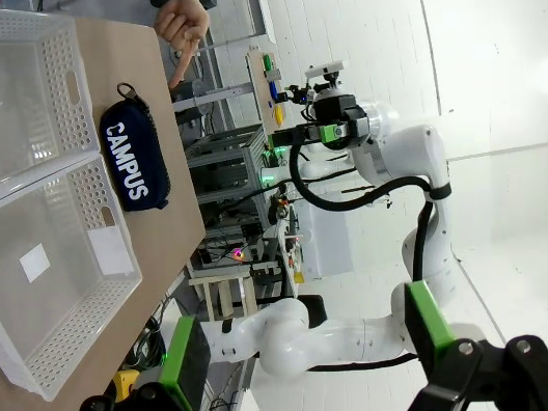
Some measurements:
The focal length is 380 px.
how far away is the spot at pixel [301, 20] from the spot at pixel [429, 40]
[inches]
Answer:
47.8 inches
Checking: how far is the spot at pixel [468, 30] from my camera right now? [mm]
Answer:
2972 millimetres
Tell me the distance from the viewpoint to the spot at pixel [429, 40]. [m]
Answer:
3.077 metres
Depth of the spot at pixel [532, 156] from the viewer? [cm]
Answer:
319.5 centimetres
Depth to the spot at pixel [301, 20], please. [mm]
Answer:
3222 millimetres
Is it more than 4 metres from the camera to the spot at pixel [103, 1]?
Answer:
No
